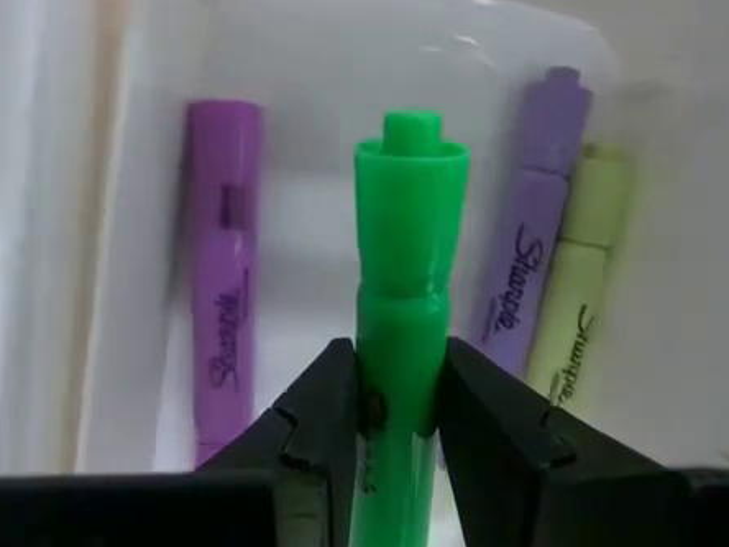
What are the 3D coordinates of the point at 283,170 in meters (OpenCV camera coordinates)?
(-0.023, -0.029, 0.152)

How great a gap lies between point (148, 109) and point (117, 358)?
0.222ft

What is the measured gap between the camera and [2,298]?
0.15m

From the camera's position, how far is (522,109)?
15.4cm

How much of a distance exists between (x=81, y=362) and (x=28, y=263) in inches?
1.23

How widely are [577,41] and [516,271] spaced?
7.3 cm

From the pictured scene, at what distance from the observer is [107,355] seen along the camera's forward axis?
5.64 inches

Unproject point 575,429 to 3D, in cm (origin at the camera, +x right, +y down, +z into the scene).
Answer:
(2.7, 2.0, 6.9)

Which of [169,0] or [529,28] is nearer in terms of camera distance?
[169,0]

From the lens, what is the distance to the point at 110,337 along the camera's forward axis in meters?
0.14

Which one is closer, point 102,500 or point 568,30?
point 102,500

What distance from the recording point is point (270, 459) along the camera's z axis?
2.42 inches

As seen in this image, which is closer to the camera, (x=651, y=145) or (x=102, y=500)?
(x=102, y=500)

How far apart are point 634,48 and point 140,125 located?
14.7cm

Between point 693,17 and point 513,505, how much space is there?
0.544 ft

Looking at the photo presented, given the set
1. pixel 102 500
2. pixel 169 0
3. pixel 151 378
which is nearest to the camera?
pixel 102 500

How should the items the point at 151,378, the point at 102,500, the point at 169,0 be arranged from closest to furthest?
the point at 102,500 → the point at 169,0 → the point at 151,378

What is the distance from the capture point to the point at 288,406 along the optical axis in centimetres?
7.6

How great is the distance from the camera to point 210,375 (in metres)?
0.14

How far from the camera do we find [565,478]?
0.185ft

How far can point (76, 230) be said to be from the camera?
0.14m

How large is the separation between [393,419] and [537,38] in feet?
0.40

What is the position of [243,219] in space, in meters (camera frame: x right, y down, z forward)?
(-0.032, -0.014, 0.140)
